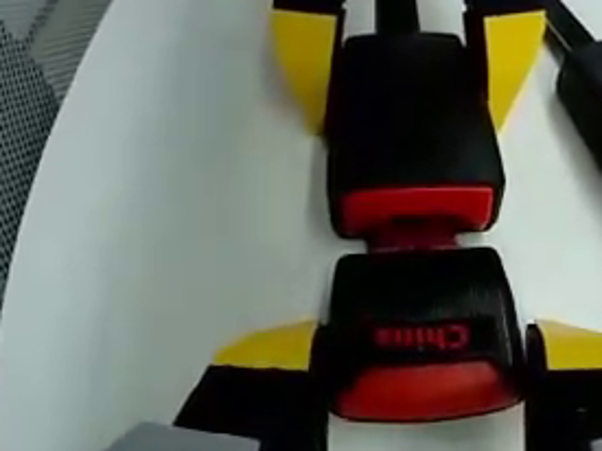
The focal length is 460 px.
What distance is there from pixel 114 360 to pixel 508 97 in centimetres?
16.4

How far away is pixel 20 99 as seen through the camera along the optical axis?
9.05 inches

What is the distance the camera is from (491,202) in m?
0.124

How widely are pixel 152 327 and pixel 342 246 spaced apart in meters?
0.072

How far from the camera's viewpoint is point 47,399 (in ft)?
0.483

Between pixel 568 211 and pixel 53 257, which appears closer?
pixel 568 211

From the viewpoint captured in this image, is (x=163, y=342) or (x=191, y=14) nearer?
(x=163, y=342)

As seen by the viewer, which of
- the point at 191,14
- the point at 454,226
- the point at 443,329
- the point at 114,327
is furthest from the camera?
the point at 191,14

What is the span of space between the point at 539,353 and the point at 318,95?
0.342ft

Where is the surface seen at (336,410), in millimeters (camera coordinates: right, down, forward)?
(7, 49, 116)

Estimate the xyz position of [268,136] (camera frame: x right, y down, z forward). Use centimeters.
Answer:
(-1.3, -3.4, 17.8)

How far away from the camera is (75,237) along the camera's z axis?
6.84 inches

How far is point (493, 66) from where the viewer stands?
0.134 meters

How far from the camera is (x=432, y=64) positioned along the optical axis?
0.141 m

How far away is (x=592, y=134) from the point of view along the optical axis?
5.53 inches

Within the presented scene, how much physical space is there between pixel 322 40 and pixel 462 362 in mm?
102

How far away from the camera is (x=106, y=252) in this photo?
0.168 metres

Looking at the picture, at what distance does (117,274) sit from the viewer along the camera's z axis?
163 millimetres

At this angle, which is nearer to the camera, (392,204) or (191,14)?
(392,204)

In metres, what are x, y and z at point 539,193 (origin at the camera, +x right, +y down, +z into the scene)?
(0.082, -0.009, 0.147)

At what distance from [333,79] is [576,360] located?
0.370 feet

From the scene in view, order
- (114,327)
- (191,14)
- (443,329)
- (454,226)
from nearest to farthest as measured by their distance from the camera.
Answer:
1. (443,329)
2. (454,226)
3. (114,327)
4. (191,14)

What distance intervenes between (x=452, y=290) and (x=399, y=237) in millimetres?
24
